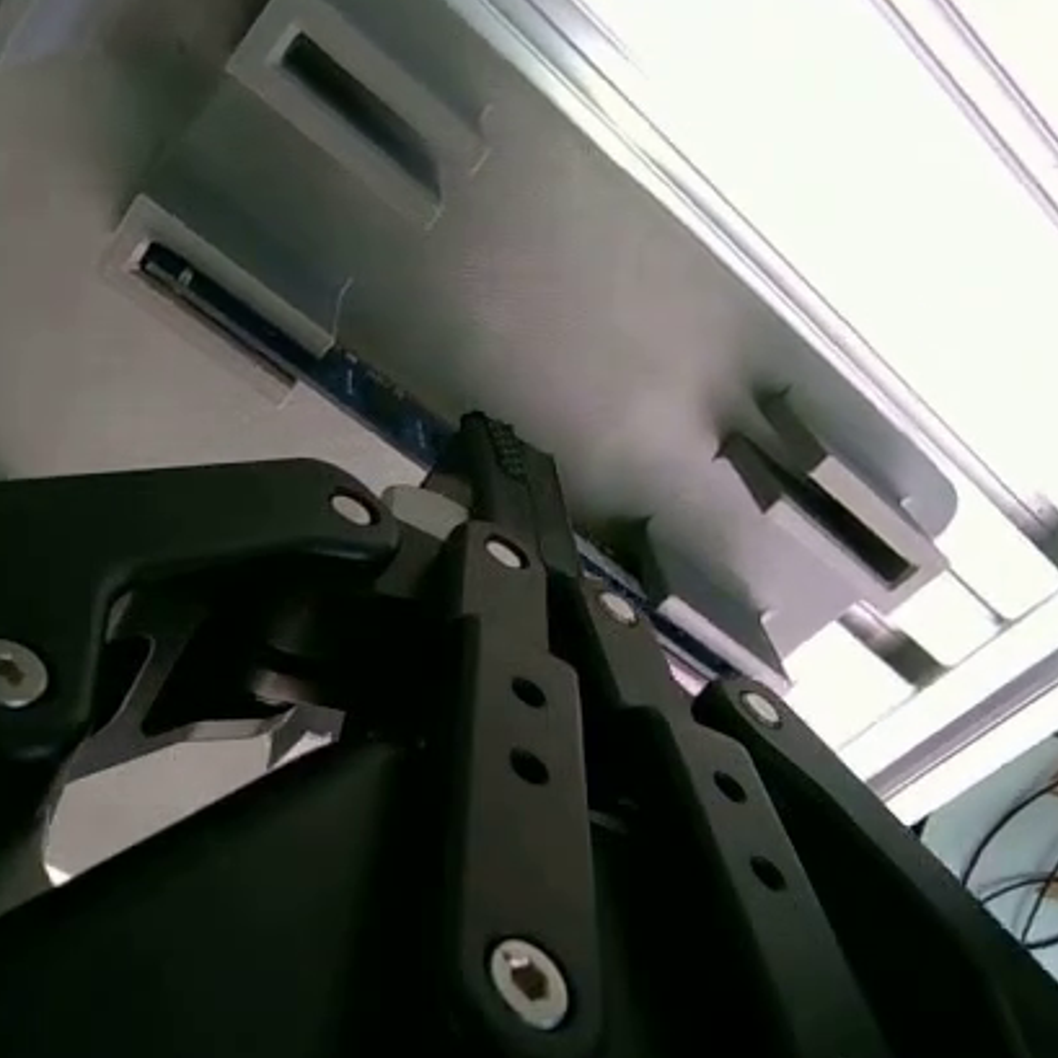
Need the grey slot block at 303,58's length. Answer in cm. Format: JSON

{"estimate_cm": 3.4}

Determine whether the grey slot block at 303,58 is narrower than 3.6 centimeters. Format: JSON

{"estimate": true}

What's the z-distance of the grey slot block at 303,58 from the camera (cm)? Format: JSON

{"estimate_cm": 14.2}

